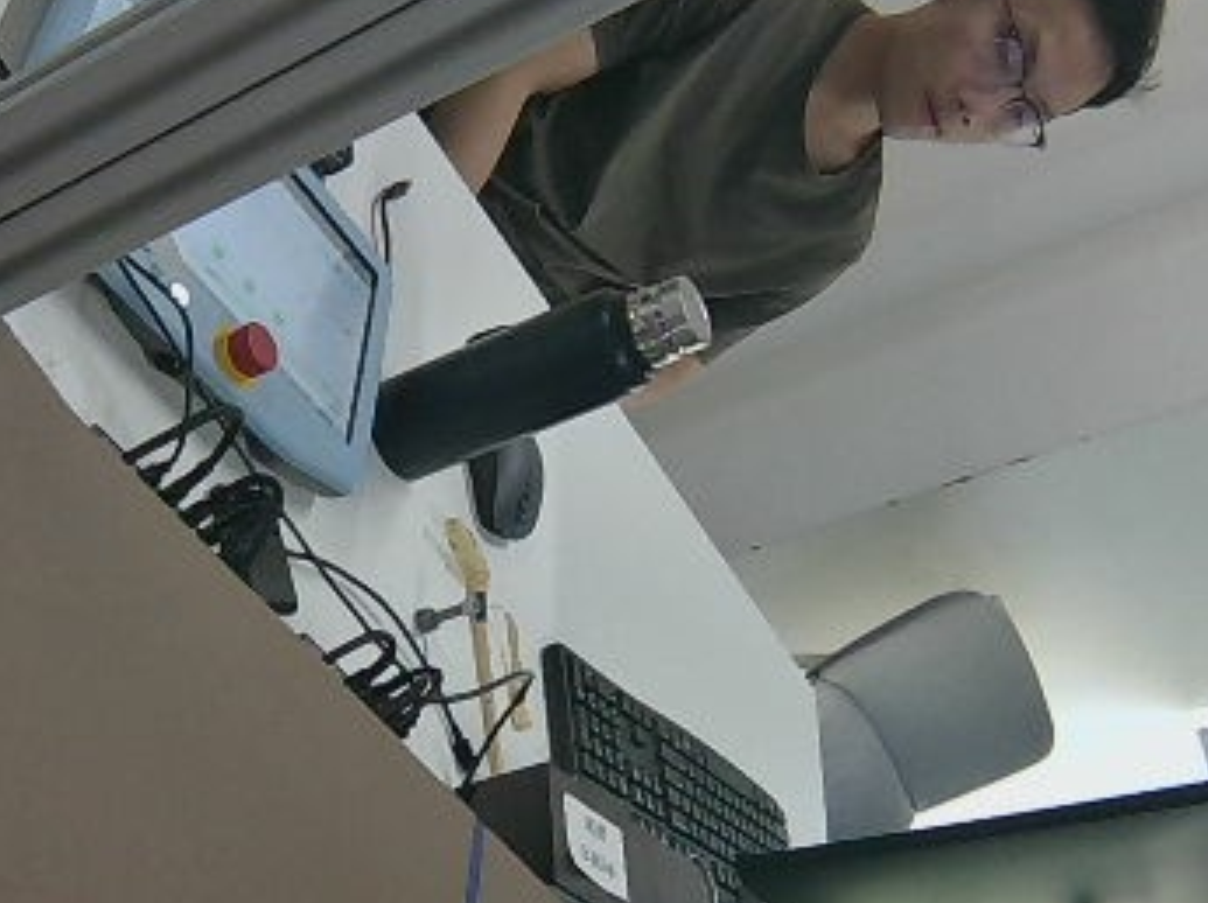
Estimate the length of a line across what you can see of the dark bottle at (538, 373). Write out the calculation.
Real size ~ 6.7 cm
Endpoints: (519, 324), (558, 422)
Apparent size = sqrt((558 - 519)**2 + (422 - 324)**2) = 105 px
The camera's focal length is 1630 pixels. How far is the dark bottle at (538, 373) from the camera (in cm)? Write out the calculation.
Distance from the camera = focal length * real size / apparent size = 1630 * 6.7 / 105 = 104.0 cm
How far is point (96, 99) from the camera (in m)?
0.501
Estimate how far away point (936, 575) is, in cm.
248.4
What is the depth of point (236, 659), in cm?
68.0
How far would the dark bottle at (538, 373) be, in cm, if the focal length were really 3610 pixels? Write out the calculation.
Distance from the camera = focal length * real size / apparent size = 3610 * 6.7 / 105 = 230.4 cm
